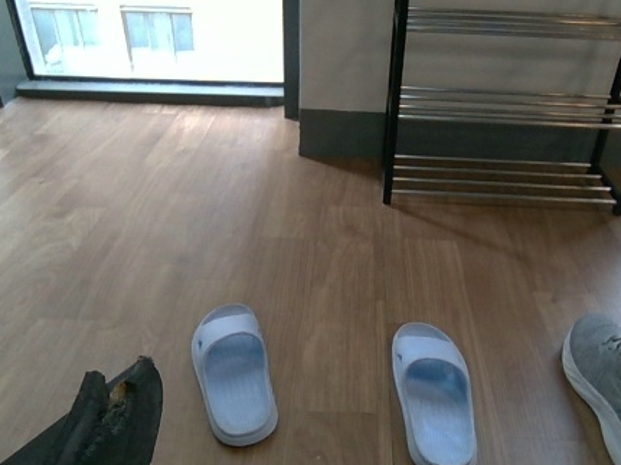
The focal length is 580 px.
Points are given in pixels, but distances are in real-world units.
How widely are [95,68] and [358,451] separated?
167.4cm

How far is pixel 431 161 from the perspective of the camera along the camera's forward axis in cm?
133.9

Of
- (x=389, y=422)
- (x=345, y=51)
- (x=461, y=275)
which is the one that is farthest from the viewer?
(x=345, y=51)

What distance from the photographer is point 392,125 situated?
1173mm

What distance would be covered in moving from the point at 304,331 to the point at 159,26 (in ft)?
4.433

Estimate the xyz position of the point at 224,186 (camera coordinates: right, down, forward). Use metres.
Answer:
(-0.189, -0.101, 1.284)

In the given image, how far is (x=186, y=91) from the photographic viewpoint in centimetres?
177.4

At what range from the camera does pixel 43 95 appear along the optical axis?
71.73 inches

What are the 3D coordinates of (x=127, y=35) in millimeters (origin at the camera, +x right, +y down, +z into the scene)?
(-577, -624, 1866)

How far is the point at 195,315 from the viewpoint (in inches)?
34.56

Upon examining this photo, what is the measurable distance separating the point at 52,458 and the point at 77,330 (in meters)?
0.853

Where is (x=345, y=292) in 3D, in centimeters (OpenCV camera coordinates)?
(5.6, 9.7, 91.2)

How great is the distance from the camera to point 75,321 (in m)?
0.876

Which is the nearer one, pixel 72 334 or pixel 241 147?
pixel 72 334

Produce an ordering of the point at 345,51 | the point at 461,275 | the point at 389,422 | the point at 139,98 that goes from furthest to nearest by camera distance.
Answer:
the point at 139,98 > the point at 345,51 > the point at 461,275 > the point at 389,422

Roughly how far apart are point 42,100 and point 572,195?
157.4 centimetres

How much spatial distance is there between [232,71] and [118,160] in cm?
60.8

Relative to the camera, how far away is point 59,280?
3.196 feet

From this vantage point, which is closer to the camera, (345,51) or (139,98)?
(345,51)

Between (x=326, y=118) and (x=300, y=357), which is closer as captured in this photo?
(x=300, y=357)

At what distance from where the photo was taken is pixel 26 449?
74mm

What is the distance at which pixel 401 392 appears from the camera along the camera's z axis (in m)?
0.708

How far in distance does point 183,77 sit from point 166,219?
90.7 centimetres
